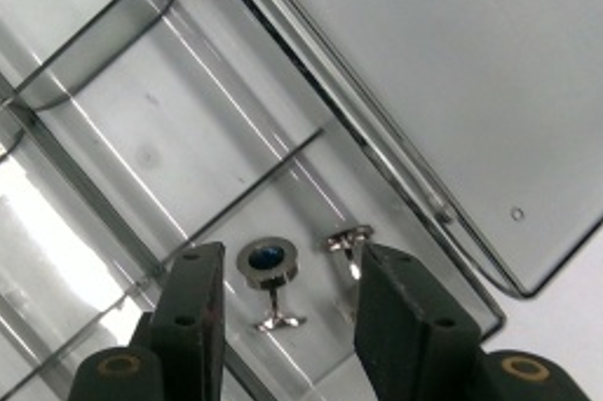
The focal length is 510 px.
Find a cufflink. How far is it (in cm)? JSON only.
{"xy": [268, 280], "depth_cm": 14.3}
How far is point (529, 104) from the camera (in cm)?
14.9
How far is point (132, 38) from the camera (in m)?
0.15
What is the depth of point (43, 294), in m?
0.16
